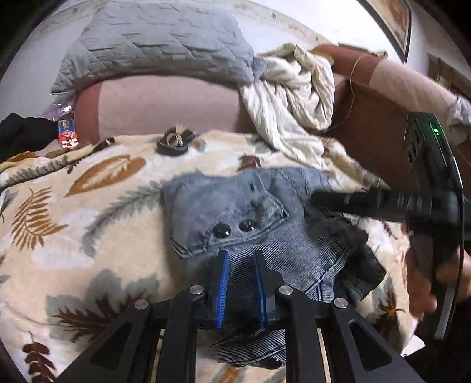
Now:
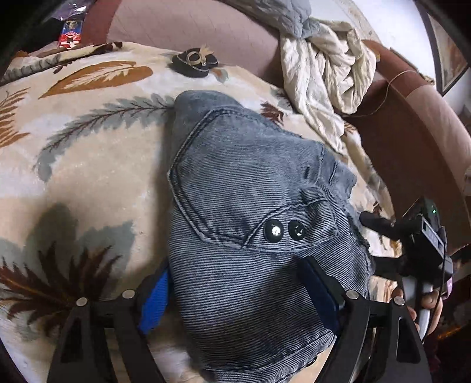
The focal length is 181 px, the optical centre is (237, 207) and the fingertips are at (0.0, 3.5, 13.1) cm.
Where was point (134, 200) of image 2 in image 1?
[155, 259]
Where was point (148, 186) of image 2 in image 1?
[161, 248]
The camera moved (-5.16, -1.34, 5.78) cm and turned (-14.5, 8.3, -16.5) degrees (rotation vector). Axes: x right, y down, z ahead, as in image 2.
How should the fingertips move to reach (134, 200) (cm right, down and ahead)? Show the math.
In image 1: (155, 259)
Lens distortion: too large to triangulate
Depth by eye ≈ 12.0 cm
Right of the camera ≈ -7.8 cm
Down from the camera ≈ -0.5 cm
Offset = (right, down, depth) - fingertips = (-7.8, -0.5, 12.0) - (0.0, 3.5, 13.1) = (-7.8, -4.0, -1.1) cm
Between the fingers? no
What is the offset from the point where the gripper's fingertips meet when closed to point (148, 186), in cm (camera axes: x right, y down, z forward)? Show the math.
In image 1: (161, 248)
Lens distortion: too large to triangulate
Depth by eye ≈ 13.0 cm
Right of the camera ≈ -7.1 cm
Down from the camera ≈ -1.6 cm
Offset = (right, down, depth) - fingertips = (-7.1, -1.6, 13.0) - (0.0, 3.5, 13.1) = (-7.1, -5.1, -0.1) cm
Between the fingers? no
